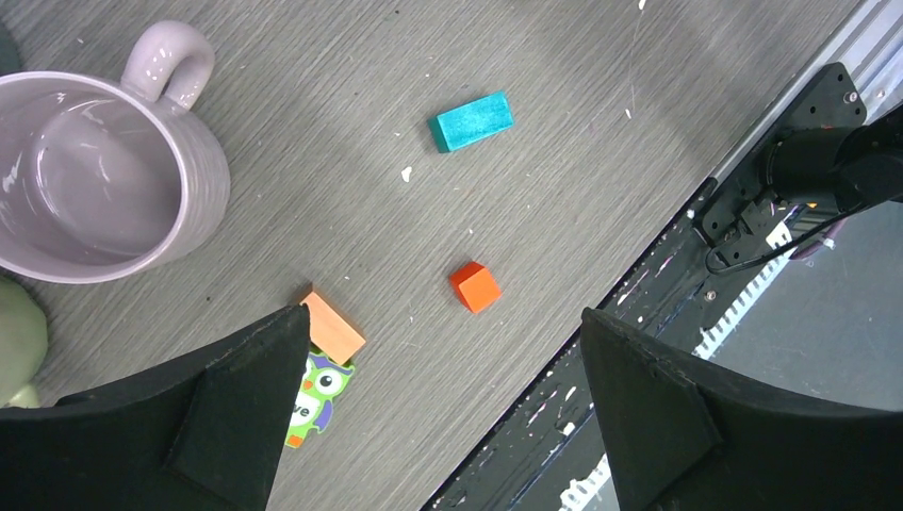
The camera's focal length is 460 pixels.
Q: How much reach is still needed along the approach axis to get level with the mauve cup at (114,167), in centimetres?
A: Approx. 13.0 cm.
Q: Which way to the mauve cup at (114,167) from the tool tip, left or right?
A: Pretty sure it's left.
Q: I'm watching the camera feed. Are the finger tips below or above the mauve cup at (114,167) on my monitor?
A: In the shot, the finger tips are below the mauve cup at (114,167).
